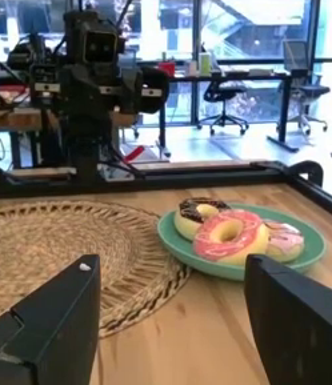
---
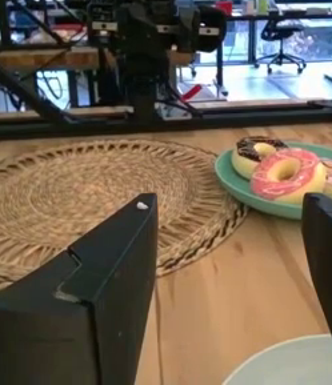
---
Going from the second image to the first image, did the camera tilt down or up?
Up.

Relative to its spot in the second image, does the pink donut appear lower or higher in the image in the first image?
Lower.

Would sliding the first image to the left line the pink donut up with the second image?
No.

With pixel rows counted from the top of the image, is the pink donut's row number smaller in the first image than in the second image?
No.

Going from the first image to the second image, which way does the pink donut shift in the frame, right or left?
Right.

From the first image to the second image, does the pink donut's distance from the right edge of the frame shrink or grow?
Shrink.

